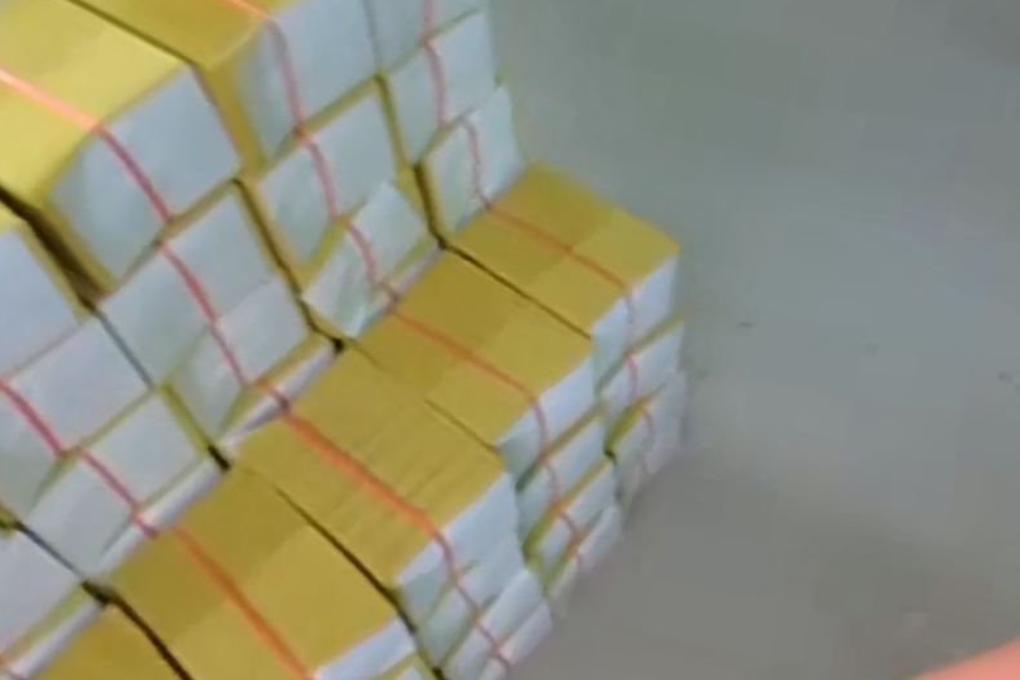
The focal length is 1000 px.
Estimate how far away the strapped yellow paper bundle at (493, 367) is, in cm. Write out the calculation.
Endpoints: (411, 286), (577, 425)
Real size ~ 23.8 cm
Apparent size = sqrt((577 - 411)**2 + (425 - 286)**2) = 217 px
Distance = focal length * real size / apparent size = 1000 * 23.8 / 217 = 109.7 cm
